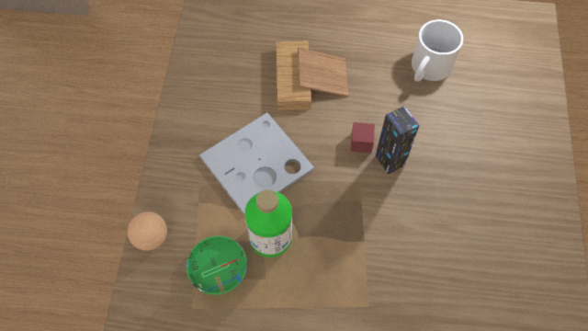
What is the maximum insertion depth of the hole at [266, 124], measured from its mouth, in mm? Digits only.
4
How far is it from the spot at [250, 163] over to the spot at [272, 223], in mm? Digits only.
188
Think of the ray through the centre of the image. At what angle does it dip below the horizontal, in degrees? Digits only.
63
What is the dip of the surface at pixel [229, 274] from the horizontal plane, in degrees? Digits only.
0
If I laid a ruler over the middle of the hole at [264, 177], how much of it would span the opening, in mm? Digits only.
39
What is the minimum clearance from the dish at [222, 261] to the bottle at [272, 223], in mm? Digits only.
15
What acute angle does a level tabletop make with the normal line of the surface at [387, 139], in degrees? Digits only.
0
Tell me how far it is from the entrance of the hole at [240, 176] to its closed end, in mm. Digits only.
5
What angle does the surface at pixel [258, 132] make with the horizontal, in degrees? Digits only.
1
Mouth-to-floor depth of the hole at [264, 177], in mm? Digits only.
7
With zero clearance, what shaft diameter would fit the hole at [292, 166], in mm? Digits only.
29
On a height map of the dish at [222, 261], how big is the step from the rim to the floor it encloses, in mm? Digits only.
13
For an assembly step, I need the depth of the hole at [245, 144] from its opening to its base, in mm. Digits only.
4
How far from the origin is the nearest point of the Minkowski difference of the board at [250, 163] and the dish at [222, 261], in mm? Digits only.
49
